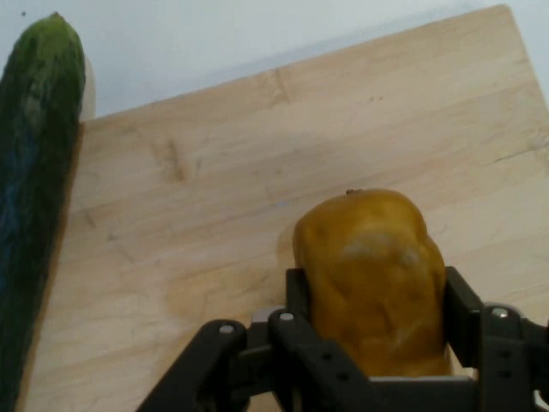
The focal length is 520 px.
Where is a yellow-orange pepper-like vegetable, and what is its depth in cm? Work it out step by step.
Position in the image: (373, 274)
Endpoints: (309, 288), (445, 279)
Apparent size = sqrt((445 - 309)^2 + (288 - 279)^2) = 136 px
Physical size: about 4.3 cm
Distance = focal length * physical size / apparent size = 520 * 4.3 / 136 = 16.4 cm
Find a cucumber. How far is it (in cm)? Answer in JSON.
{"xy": [35, 188], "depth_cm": 23.2}
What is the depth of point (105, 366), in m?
0.237
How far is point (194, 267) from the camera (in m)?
0.240
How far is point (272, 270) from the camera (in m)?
0.236
